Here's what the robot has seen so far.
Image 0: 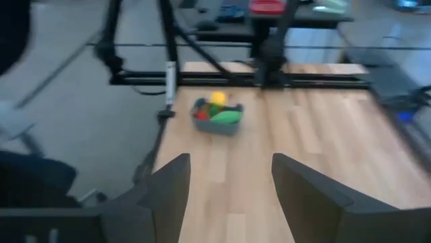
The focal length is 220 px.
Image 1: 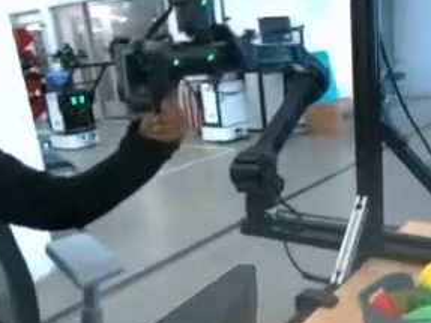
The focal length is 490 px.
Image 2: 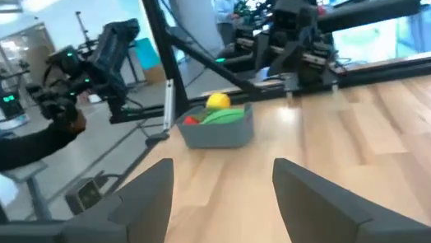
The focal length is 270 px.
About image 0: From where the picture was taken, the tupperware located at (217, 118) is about 2 feet away.
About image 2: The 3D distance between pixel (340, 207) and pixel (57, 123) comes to 3 feet.
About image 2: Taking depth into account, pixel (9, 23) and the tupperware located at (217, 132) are 18 feet apart.
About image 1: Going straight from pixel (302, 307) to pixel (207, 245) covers 8 feet.
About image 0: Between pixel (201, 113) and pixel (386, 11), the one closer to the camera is pixel (201, 113).
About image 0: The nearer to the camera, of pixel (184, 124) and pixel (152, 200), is pixel (152, 200).
